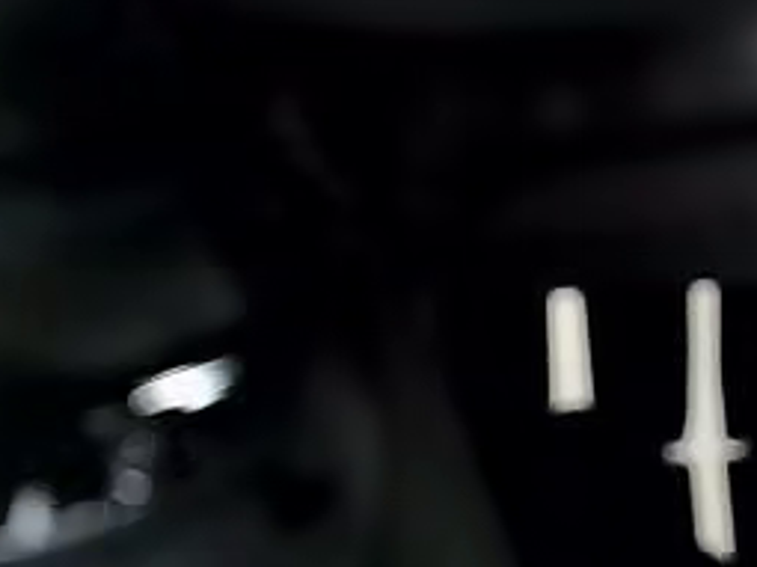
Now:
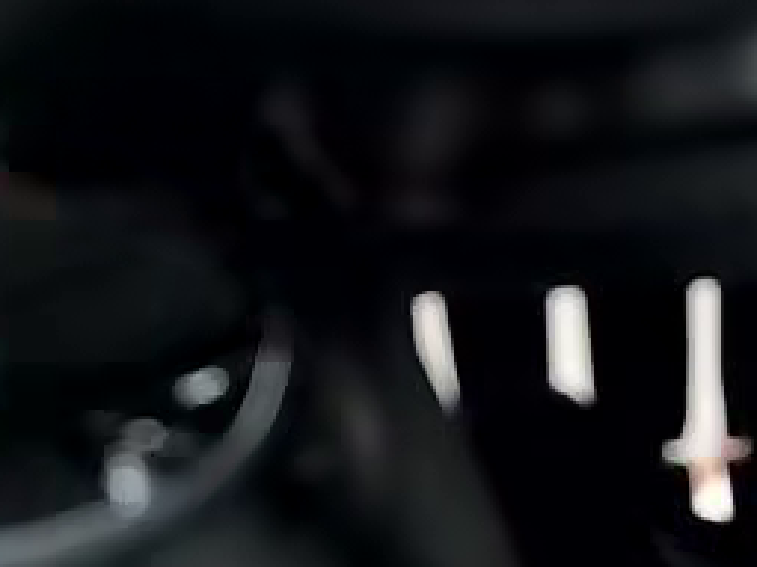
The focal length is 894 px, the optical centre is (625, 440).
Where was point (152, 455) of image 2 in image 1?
on the gripper
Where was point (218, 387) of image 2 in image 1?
moved
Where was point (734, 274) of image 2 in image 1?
on the gripper
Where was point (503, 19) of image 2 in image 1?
on the gripper
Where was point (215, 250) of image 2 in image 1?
on the gripper
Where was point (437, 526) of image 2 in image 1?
on the gripper
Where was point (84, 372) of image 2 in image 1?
on the gripper
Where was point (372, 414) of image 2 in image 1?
on the gripper
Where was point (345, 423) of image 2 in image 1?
on the gripper
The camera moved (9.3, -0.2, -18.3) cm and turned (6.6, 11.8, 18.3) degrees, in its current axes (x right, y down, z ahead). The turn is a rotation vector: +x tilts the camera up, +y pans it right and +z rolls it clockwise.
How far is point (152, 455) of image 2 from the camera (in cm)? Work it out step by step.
In image 1: it moves with the camera, so can't triangulate
Depth ≈ 6.1 cm
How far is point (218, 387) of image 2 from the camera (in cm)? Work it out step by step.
In image 1: it moved, so can't triangulate
Depth ≈ 6.3 cm
